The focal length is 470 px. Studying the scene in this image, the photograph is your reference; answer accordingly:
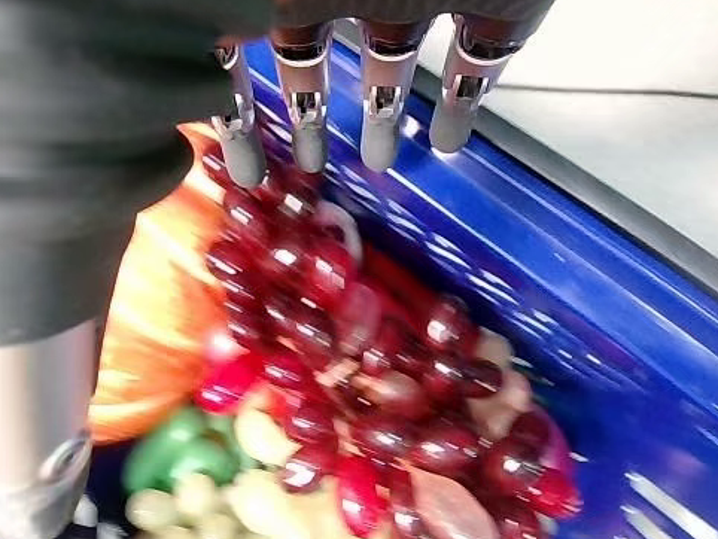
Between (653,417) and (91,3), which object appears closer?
(91,3)

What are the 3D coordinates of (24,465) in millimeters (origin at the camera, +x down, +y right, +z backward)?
(26, -44, -60)

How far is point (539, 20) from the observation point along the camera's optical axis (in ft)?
0.31

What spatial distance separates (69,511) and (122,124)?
6.6 centimetres

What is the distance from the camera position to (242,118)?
5.36 inches

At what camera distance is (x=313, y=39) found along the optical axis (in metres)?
0.12

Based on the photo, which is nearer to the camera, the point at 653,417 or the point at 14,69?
the point at 14,69

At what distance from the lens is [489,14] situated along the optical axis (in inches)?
3.44

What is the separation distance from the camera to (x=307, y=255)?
19.3cm

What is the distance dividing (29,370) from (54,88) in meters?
0.03

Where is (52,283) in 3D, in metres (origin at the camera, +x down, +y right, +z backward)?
(0.002, -0.034, -0.050)

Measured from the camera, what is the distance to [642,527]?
0.24 meters

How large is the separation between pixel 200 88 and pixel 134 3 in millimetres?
12

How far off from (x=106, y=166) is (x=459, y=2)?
0.06 meters

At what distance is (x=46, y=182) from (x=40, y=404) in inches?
1.18

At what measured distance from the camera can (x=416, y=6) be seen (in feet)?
0.26

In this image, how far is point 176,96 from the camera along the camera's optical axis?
0.05 metres

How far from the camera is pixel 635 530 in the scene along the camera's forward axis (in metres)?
0.25

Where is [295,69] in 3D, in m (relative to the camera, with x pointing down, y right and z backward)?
(-0.056, -0.018, -0.131)
